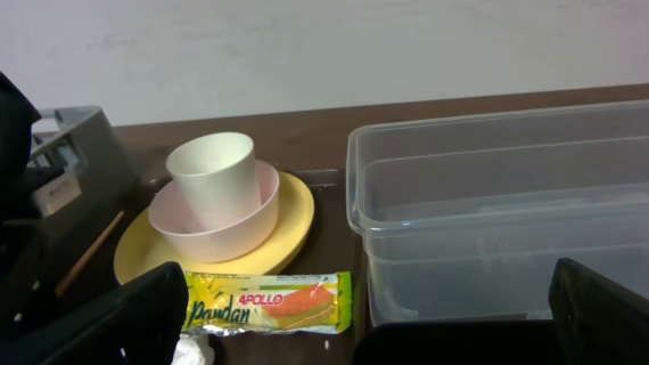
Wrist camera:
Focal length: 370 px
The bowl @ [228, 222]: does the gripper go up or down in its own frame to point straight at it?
down
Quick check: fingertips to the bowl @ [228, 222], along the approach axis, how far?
19.9 cm
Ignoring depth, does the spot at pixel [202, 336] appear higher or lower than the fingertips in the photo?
lower
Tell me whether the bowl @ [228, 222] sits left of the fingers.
yes
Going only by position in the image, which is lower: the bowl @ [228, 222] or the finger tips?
the finger tips
